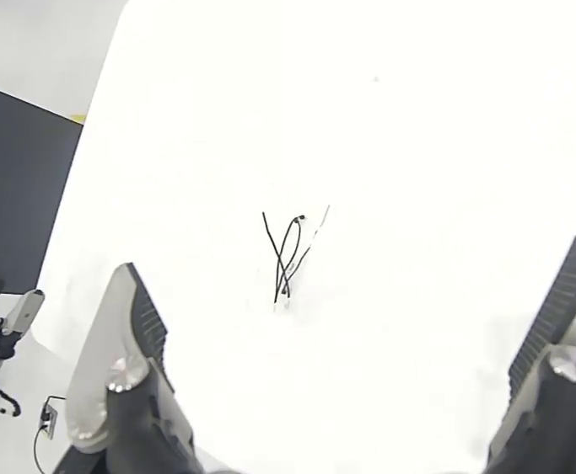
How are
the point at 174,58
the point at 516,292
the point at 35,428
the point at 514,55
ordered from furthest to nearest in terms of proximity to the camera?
the point at 35,428
the point at 174,58
the point at 514,55
the point at 516,292

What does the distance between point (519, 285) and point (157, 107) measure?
52.5 cm

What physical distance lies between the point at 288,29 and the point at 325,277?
301 millimetres

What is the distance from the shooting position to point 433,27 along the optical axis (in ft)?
1.210

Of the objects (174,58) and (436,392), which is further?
(174,58)

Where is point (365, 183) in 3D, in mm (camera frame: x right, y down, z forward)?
(81, -51, 378)

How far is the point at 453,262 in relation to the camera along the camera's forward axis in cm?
31.8

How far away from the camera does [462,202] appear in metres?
0.323

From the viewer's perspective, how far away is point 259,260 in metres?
0.435

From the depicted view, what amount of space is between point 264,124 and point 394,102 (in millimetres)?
156

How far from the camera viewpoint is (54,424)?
74.58 inches

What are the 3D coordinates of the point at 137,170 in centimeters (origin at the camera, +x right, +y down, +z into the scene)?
(-20.2, -9.4, 59.5)

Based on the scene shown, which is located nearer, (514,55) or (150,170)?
(514,55)

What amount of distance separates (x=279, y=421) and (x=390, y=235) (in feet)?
0.681

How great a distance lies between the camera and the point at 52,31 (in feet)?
8.519

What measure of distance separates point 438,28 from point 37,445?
2.332 m

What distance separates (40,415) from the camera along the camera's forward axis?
197.9cm

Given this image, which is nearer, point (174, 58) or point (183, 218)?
point (183, 218)

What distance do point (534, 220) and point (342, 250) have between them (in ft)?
0.537

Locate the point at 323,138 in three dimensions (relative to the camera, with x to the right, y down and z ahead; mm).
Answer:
(45, -102, 418)

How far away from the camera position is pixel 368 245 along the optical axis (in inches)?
14.34

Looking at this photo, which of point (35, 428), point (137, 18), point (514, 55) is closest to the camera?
point (514, 55)

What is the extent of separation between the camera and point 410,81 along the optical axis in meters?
0.372
